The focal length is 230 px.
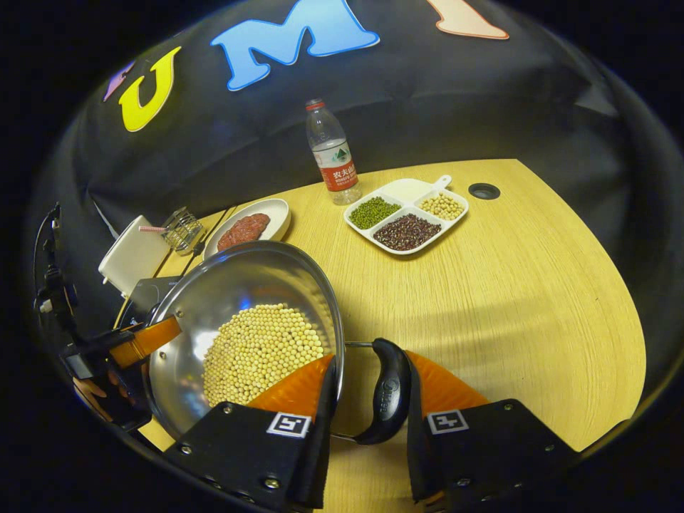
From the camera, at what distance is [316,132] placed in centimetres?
31.7

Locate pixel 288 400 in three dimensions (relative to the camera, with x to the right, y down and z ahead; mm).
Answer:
(-27, 77, 87)

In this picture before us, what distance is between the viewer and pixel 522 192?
28.7cm

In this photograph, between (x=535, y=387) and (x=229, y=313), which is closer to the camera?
(x=535, y=387)

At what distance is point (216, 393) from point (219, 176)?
573 mm

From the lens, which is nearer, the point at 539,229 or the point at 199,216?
the point at 539,229

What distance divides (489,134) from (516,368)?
1.592 ft

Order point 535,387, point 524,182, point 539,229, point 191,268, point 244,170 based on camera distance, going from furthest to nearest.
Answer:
point 244,170, point 191,268, point 524,182, point 539,229, point 535,387

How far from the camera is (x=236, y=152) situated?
1.540 feet

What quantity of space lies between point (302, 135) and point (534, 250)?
49.3 centimetres

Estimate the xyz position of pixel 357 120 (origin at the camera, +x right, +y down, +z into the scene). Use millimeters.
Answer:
(23, -315, 389)

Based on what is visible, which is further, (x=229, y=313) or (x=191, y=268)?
(x=191, y=268)

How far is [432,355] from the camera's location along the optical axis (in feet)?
0.596

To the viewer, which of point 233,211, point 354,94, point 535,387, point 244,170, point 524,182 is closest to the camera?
point 535,387

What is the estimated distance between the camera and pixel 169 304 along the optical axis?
23.6 centimetres

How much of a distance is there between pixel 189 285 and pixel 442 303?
1.021 ft

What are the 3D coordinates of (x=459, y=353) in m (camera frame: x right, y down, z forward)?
(0.106, 0.101, 0.173)

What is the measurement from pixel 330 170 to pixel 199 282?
0.925 ft

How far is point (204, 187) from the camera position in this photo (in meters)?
0.554

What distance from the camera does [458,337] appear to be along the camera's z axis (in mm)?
184

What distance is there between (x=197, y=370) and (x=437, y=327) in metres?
0.295

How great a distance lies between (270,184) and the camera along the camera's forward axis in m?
0.545

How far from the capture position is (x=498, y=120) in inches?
12.08
